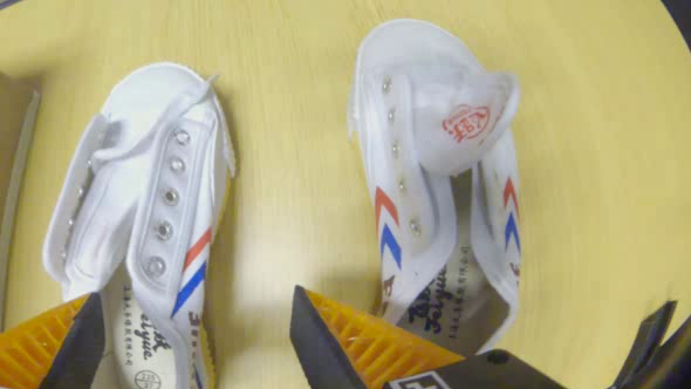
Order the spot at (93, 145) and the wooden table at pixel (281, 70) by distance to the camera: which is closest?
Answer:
the spot at (93, 145)
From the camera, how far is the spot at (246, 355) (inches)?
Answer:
8.7 in
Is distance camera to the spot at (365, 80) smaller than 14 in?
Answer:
yes
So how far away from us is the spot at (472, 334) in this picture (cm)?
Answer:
20.2 cm
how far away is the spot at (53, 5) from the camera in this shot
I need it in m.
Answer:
0.258 m
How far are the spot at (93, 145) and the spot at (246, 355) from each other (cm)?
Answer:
17.6 cm
